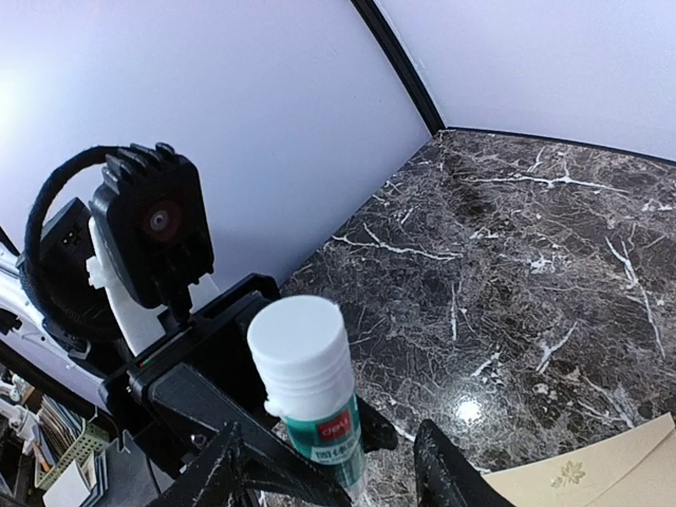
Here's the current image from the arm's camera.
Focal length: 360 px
Q1. Estimate, in the real 3D scene, the distance from the spot at pixel x=473, y=447 to the spot at pixel x=274, y=339. Give it in centimetres. Round it. Digits only.
A1. 32

Q2. Ranking the spot at pixel x=181, y=264 and the spot at pixel x=274, y=339 by distance from the camera, which comes out farther?
A2. spot at pixel x=181, y=264

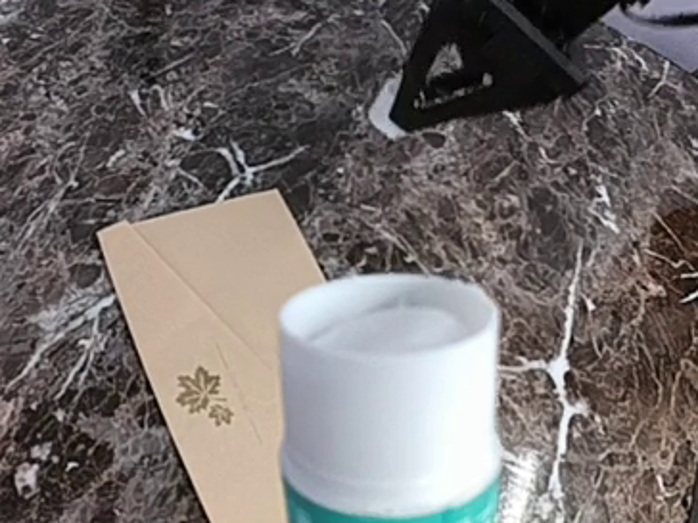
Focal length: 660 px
Q3. Estimate, in the real 3D scene, the distance from the spot at pixel x=317, y=106 to the spot at pixel x=77, y=54. Give it in centimetres. Round it. Digits only.
A3. 17

Q4. Ranking the spot at pixel x=77, y=54 and the spot at pixel x=282, y=297 by distance from the camera, which comes out farther?
A4. spot at pixel x=77, y=54

